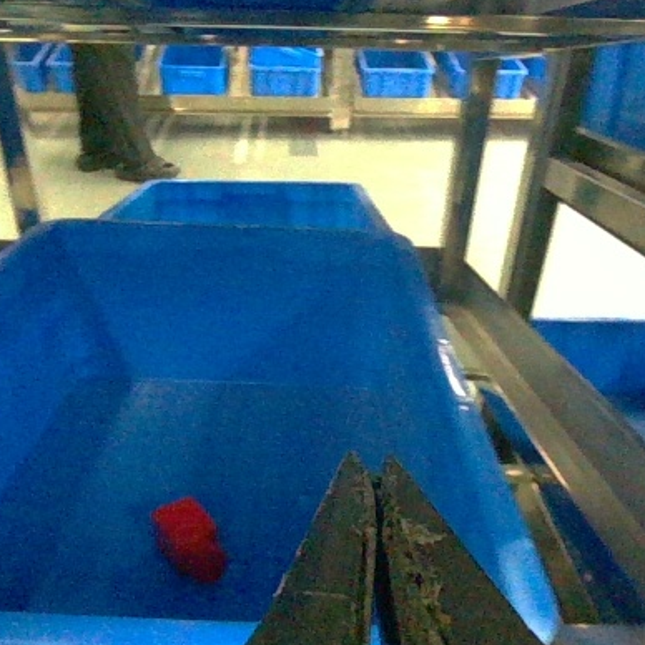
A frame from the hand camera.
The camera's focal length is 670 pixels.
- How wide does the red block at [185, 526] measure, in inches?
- 1.4 in.
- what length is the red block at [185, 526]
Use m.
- 0.056 m.
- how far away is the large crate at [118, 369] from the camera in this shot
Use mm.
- 662 mm.
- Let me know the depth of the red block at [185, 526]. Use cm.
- 44.4 cm.
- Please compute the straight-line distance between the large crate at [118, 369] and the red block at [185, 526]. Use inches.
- 10.1 in.
